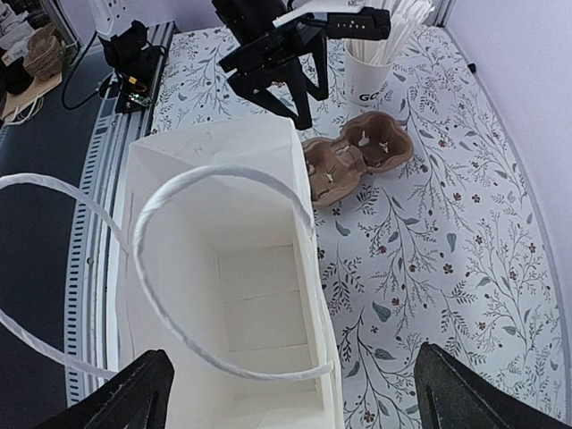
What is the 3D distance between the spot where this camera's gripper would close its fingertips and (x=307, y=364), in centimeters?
31.1

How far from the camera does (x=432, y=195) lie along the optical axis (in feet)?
1.50

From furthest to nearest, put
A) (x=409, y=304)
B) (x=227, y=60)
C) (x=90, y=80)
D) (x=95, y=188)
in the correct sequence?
(x=90, y=80)
(x=95, y=188)
(x=409, y=304)
(x=227, y=60)

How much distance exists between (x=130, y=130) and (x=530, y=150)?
0.78m

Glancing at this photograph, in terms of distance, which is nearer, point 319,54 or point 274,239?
point 319,54

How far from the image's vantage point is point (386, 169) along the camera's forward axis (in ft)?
1.39

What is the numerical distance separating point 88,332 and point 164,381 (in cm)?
40.0

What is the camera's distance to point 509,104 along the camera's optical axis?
502 mm

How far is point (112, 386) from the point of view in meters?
0.07

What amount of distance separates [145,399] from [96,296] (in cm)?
40.9

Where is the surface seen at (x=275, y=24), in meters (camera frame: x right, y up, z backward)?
(-0.010, 0.159, -0.224)

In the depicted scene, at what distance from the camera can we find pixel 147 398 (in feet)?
0.26

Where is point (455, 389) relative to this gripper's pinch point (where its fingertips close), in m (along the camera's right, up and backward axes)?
(0.048, 0.001, 0.024)

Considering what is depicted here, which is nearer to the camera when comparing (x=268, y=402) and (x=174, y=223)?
(x=174, y=223)

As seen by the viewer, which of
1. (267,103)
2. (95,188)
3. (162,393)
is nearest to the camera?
(162,393)

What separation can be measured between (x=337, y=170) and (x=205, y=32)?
1.598 ft

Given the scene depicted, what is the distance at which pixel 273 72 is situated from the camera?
24.0cm

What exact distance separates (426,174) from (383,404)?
36.2cm

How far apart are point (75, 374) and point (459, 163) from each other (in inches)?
28.89

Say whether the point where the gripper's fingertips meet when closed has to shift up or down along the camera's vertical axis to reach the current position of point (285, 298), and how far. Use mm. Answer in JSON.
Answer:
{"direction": "down", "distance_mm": 65}

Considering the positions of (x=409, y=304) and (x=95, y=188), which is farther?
(x=95, y=188)

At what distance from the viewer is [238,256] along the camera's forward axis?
422 millimetres

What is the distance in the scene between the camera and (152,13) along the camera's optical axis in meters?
0.62

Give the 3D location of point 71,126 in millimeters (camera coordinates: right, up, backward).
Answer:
(-463, 185, -525)

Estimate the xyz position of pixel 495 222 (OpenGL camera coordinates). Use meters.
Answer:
(0.355, -0.018, -0.436)

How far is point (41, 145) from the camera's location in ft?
1.68

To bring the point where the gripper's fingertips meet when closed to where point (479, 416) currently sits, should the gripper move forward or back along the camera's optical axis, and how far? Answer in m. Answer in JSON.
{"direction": "back", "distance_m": 0.038}
